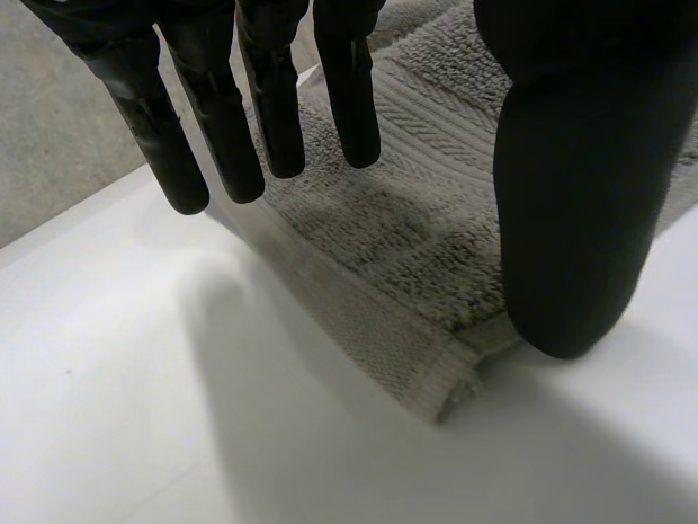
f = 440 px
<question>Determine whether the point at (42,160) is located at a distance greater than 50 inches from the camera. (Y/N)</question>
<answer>N</answer>
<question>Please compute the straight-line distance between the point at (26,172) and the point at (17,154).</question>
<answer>Around 0.8 inches.</answer>
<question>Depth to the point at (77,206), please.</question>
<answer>That's 20.8 inches.</answer>
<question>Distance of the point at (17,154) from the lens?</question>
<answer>The point at (17,154) sits about 19.9 inches away.</answer>
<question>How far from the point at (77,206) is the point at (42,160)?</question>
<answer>2.5 inches or so.</answer>
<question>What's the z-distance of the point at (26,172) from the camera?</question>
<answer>20.1 inches, roughly.</answer>
